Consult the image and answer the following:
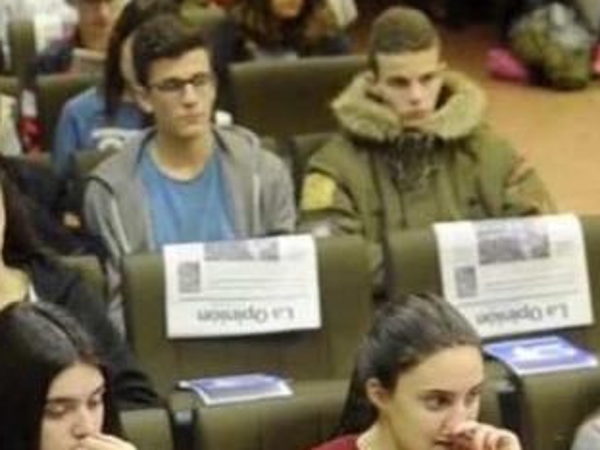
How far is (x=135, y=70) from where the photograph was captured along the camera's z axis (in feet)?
15.3

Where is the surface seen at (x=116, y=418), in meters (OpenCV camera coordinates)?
(-0.25, 0.26, 2.93)

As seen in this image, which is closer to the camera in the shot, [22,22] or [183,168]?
[183,168]

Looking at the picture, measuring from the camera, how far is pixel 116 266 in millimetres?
4220

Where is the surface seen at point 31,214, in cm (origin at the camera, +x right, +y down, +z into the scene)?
(-53, -2, 430)

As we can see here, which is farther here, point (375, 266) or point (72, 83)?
point (72, 83)

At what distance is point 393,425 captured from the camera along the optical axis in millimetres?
2928

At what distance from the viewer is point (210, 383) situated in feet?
12.6

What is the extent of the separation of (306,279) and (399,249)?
0.61 ft

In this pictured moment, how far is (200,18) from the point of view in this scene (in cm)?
624

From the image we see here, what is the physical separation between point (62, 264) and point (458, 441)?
1.20 meters

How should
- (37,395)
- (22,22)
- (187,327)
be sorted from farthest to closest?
(22,22) → (187,327) → (37,395)

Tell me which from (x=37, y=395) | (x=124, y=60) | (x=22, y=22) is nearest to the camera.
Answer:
(x=37, y=395)

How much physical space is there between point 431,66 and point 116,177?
706 millimetres

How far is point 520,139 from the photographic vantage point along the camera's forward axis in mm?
8135

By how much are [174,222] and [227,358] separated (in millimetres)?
552

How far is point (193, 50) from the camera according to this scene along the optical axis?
4.48 metres

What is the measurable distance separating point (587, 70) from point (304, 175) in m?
4.37

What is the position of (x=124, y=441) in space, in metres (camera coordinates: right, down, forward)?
(-0.23, 0.28, 2.84)

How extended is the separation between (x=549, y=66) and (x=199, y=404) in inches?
223

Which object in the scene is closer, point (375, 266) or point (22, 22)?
point (375, 266)

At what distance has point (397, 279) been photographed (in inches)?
161

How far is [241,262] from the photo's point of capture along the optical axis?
4.10m
